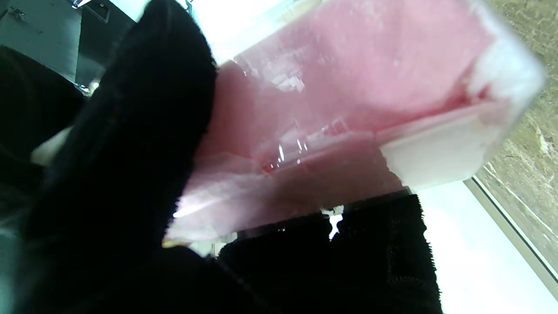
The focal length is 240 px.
How much distance separates the camera from point (496, 208)? (Unit: cm) No need to be exact.
=> ~42 centimeters
I'd like the distance from the camera to point (530, 176). (Unit: cm) No need to be exact.
=> ~25 centimeters
Given 80 centimeters, is point (485, 167) nearer the camera than that? True or false?
=> true
which one is more distant point (531, 207) or point (451, 205)
=> point (451, 205)
